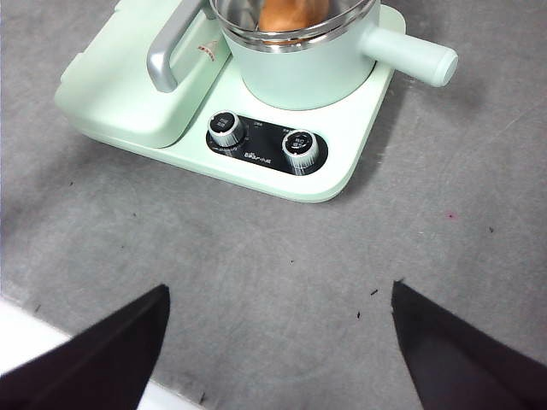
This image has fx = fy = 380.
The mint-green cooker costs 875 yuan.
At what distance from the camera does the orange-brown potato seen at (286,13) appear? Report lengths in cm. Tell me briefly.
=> Estimated at 35.6 cm.
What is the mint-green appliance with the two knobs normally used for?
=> Cooking food
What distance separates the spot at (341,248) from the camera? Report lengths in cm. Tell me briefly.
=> About 38.8 cm from the camera.
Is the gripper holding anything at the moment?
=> No, nothing
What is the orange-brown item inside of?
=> The mint-green pot
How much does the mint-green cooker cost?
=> 875 yuan
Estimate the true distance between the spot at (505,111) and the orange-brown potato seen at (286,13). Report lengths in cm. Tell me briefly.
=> Around 25.7 cm, point to point.
